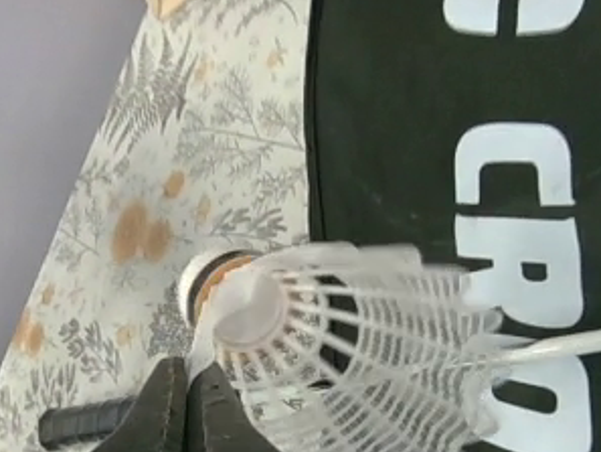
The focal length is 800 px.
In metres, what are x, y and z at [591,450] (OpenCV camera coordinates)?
(0.094, 0.074, 0.268)

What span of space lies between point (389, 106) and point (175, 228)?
0.612 ft

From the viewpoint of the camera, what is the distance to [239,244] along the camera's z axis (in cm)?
45.1

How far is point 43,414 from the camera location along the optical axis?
0.52 metres

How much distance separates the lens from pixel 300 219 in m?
0.42

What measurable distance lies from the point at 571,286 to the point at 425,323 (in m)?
0.12

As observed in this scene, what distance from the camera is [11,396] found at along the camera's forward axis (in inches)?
24.35

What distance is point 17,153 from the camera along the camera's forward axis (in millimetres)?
662

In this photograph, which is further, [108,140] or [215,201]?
[108,140]

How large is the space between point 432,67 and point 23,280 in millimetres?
466

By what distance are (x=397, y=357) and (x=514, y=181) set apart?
0.518 ft

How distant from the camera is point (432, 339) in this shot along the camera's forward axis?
0.18 metres

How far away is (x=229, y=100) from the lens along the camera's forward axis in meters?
0.51

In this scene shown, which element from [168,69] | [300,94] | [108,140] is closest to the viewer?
[300,94]

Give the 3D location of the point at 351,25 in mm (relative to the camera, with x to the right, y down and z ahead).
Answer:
(24, -100, 412)

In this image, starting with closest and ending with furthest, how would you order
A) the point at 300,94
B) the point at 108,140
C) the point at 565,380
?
the point at 565,380 → the point at 300,94 → the point at 108,140

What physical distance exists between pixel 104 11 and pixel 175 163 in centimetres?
21.0

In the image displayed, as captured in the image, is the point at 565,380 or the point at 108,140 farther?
the point at 108,140

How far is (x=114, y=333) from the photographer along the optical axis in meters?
0.53

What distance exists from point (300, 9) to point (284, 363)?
35.2cm

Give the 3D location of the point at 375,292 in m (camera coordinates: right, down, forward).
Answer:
(0.016, 0.015, 0.181)

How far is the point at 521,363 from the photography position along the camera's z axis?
0.29 m

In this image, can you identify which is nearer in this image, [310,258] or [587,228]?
[310,258]
